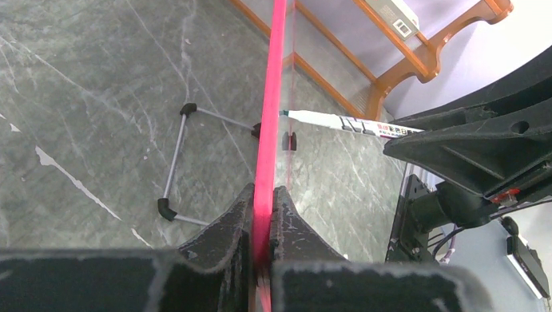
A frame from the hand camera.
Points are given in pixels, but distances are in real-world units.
### need distance the spot at pixel column 115, row 9 to the spot at pixel column 437, row 49
549 millimeters

### Need depth of the spot at pixel column 259, row 33 from the camera.
610 millimeters

### Which of the two, the spot at pixel column 422, row 35 or the spot at pixel column 207, row 109, is further from the camera?
the spot at pixel column 422, row 35

### Estimate the distance between the camera and the spot at pixel column 371, row 95.
717 millimeters

### 150 millimeters — is the spot at pixel column 216, row 241 closer than that to the camera?
yep

